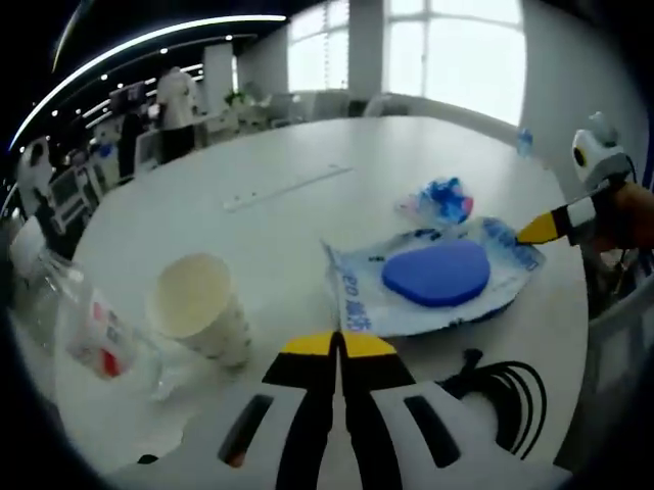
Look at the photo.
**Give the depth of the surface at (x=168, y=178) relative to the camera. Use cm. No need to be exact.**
49

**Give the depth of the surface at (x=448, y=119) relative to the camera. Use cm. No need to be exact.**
186

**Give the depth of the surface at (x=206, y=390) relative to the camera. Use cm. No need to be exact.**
12

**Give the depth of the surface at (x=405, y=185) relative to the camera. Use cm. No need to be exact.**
41

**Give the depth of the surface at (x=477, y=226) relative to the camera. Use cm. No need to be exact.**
21

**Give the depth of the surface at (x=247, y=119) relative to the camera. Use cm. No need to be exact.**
258

